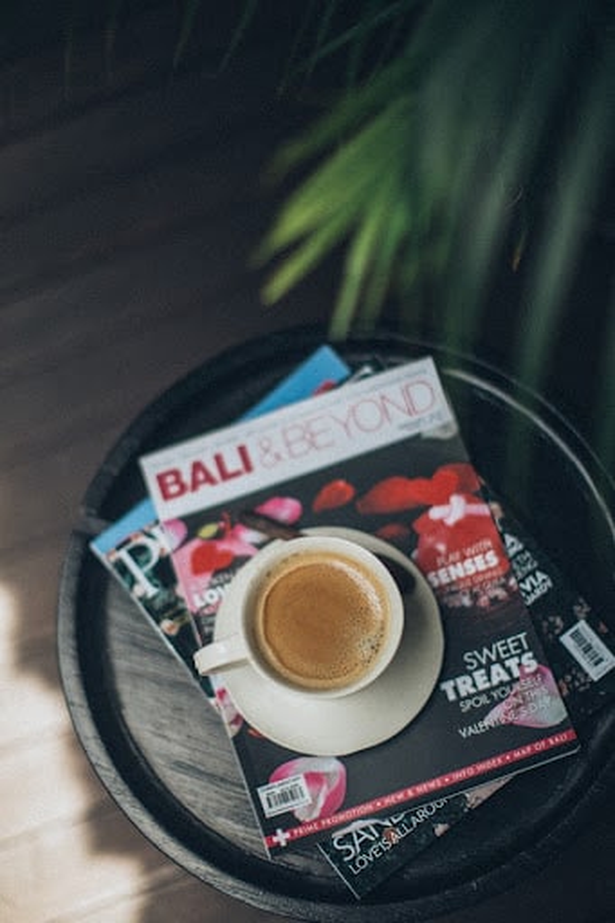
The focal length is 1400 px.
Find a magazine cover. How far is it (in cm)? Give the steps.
Position in the image: (433, 525)
Endpoints: (296, 406), (455, 792)
Apparent span = √((455 − 296)² + (792 − 406)²) = 417 px
Physical span ≈ 27.1 cm
Distance from the camera = focal length × physical span ÷ apparent span = 1400 × 27.1 ÷ 417 = 91.0 cm
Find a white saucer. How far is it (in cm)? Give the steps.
Position in the image: (352, 709)
Endpoints: (246, 718), (442, 635)
Apparent span = √((442 − 246)² + (718 − 635)²) = 213 px
Physical span ≈ 13.2 cm
Distance from the camera = focal length × physical span ÷ apparent span = 1400 × 13.2 ÷ 213 = 86.8 cm
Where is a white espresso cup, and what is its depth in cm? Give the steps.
Position in the image: (311, 617)
Endpoints: (197, 651), (401, 599)
Apparent span = √((401 − 197)² + (651 − 599)²) = 211 px
Physical span ≈ 12.9 cm
Distance from the camera = focal length × physical span ÷ apparent span = 1400 × 12.9 ÷ 211 = 85.6 cm
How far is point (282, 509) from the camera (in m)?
0.921
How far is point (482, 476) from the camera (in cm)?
93.1
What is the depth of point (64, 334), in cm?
112.2
